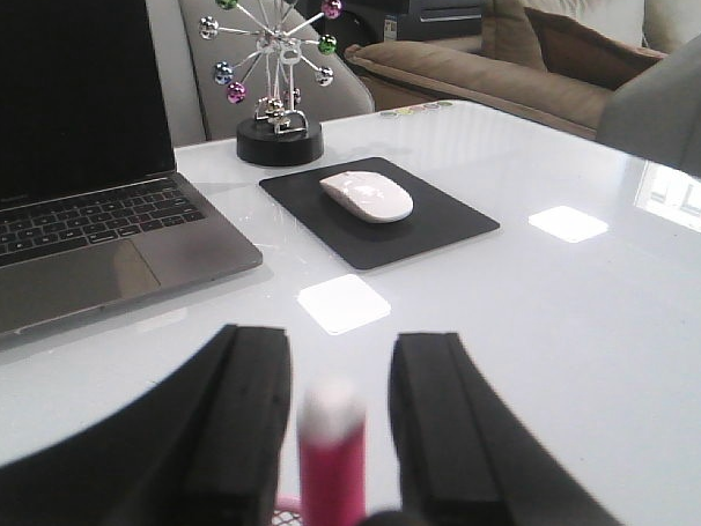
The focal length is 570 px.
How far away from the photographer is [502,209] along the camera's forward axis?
579 mm

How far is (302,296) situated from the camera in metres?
0.435

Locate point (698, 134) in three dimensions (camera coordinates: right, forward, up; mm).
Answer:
(506, 828, 187)

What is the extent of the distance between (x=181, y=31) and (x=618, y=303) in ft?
2.362

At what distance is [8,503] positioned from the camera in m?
0.062

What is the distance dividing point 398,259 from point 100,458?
418mm

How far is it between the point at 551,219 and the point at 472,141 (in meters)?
0.225

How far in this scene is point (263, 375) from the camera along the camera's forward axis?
99mm

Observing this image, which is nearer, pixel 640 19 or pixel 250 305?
pixel 250 305

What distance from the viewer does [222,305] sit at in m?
0.420

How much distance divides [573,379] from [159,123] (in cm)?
45.2

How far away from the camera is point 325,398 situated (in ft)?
0.439

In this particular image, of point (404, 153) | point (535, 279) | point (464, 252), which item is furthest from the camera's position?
point (404, 153)

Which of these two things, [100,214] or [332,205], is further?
[332,205]

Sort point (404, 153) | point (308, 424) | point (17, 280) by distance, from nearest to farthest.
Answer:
point (308, 424) → point (17, 280) → point (404, 153)

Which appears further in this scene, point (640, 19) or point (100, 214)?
point (640, 19)

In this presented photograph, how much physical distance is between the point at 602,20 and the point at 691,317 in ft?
5.527

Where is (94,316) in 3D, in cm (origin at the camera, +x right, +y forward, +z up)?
(-18.0, 40.2, -3.7)

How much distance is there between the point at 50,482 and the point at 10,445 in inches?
11.43

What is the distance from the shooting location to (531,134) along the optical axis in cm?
78.2

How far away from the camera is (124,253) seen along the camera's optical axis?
1.499 ft

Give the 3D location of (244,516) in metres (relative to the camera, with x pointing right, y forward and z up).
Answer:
(-0.013, 0.073, -0.032)

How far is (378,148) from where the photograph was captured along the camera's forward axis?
0.720 meters
